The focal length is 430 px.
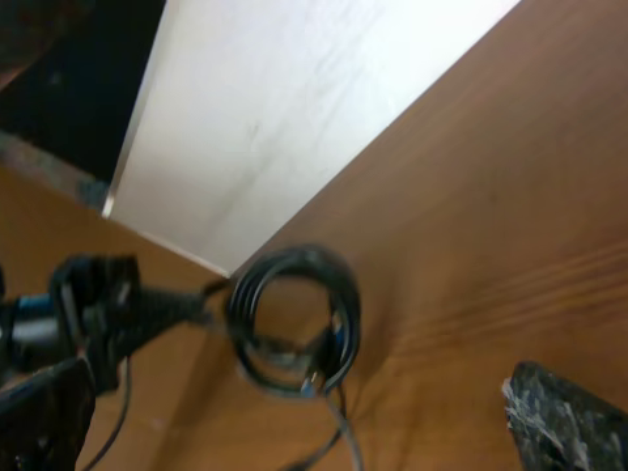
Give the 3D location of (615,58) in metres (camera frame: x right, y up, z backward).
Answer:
(0.224, 0.132, -0.319)

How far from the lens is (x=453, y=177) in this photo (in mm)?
432

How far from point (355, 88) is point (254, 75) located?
0.161 meters

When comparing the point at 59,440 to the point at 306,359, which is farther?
the point at 306,359

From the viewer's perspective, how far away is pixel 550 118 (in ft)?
1.143

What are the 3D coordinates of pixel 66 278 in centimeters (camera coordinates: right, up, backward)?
(-18.0, -3.1, -30.2)

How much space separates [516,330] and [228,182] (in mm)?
703

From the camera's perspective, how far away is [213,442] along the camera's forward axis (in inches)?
25.08

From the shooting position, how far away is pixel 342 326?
1.045 feet

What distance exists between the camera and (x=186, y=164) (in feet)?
2.850

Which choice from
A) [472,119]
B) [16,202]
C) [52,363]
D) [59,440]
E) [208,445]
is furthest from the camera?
[16,202]

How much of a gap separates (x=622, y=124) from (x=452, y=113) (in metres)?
0.234

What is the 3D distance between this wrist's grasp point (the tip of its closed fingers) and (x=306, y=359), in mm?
238

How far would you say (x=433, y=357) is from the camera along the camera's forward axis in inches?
12.93

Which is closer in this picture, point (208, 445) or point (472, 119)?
point (472, 119)

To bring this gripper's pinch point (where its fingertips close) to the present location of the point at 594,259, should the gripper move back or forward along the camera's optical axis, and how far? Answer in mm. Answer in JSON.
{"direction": "forward", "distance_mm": 158}

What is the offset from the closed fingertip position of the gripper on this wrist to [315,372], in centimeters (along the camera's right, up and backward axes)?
(0.4, -6.9, -22.6)

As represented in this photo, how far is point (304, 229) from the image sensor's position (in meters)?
0.786

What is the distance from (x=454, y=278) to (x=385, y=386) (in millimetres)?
108

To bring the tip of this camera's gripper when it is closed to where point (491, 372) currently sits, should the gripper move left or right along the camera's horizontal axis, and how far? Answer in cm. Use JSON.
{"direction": "right", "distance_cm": 11.7}

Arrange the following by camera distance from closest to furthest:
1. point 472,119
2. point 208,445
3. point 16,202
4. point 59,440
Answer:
point 59,440, point 472,119, point 208,445, point 16,202

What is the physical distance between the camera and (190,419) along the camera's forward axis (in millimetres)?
810

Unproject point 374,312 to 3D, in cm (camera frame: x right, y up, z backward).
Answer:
(6.2, -7.8, -43.4)

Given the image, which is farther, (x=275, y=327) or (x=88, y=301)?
(x=275, y=327)

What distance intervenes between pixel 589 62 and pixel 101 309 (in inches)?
16.63

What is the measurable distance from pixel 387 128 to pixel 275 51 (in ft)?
0.676

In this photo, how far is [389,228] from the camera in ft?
1.636
